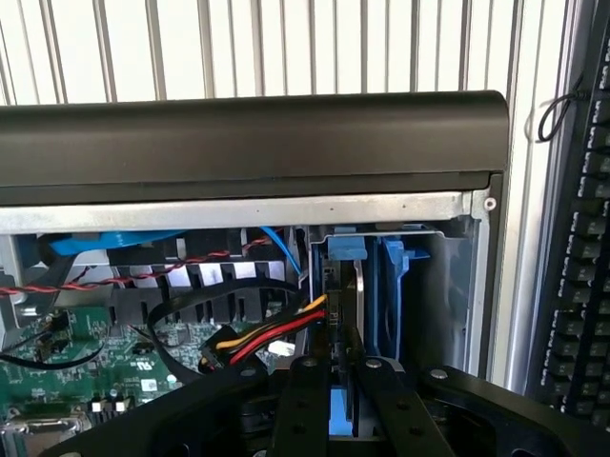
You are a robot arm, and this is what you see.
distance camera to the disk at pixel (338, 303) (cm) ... 17.3
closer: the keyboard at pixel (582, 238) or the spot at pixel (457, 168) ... spot at pixel (457, 168)
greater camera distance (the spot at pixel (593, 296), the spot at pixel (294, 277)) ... spot at pixel (593, 296)
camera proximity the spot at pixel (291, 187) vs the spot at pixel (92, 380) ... spot at pixel (291, 187)
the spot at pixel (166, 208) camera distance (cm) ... 14.5
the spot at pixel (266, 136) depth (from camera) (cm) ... 13.9
